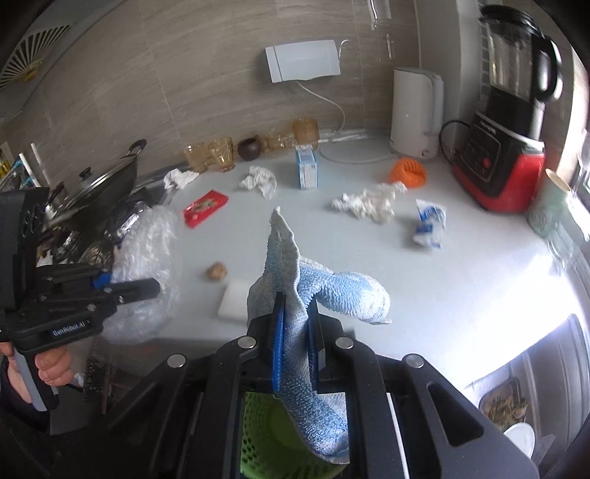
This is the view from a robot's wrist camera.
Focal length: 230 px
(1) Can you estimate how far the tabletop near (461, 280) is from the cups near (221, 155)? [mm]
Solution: 643 millimetres
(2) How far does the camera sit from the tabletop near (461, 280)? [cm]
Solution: 28.2 centimetres
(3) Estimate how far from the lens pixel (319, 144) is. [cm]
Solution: 65.4 centimetres
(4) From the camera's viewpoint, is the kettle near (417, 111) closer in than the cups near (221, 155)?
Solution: Yes
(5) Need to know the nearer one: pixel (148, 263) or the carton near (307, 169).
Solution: Pixel (148, 263)
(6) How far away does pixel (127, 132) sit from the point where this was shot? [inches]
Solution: 22.0 inches
